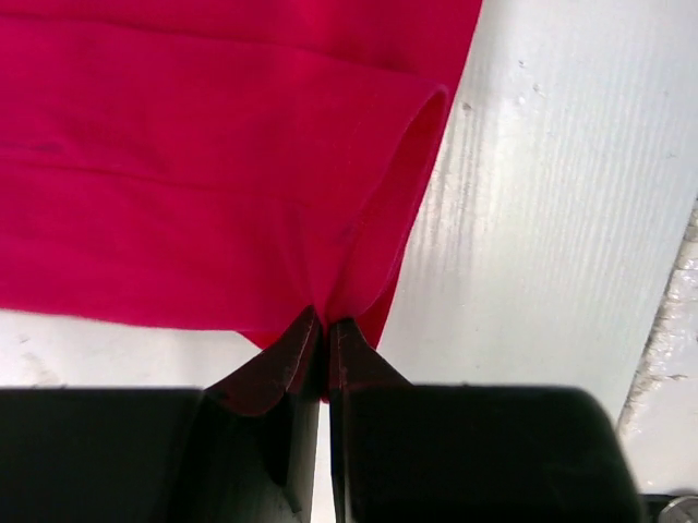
What is the depth value of the spot at pixel (434, 147)? 15.8 cm
What is the depth value of the spot at pixel (413, 193)? 15.8 cm
What is the depth value of the spot at pixel (520, 401)? 3.4 cm
